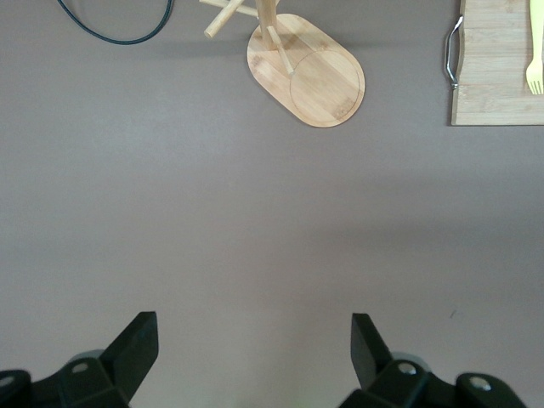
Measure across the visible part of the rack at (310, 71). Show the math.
True size ≈ 13.0 cm
Edges: (256, 80), (308, 21)
Size in pixels = sqrt((308 - 256)^2 + (80 - 21)^2) = 79 px
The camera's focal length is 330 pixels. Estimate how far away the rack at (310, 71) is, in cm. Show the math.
Distance = focal length * true size / size in pixels = 330 * 13.0 / 79 = 54.3 cm
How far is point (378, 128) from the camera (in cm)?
58.4
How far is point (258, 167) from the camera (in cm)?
60.0
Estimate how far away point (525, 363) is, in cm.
65.1
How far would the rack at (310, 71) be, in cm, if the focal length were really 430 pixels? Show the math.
Distance = focal length * true size / size in pixels = 430 * 13.0 / 79 = 70.8 cm
